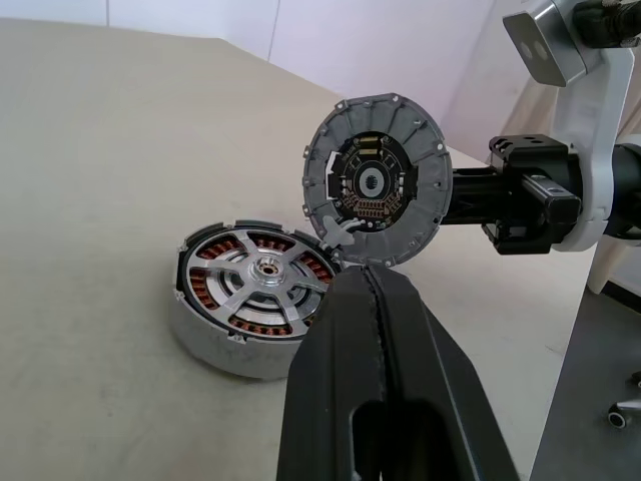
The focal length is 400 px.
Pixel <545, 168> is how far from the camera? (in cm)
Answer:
19.0 cm from the camera.
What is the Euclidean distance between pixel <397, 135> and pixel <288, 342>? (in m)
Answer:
The distance is about 0.104 m.
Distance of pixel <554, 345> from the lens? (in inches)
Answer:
Close to 10.4 in.
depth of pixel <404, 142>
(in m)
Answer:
I'd say 0.179 m.
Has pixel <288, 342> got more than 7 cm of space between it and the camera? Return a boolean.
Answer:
true
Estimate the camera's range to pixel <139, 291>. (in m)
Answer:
0.201 m, roughly.
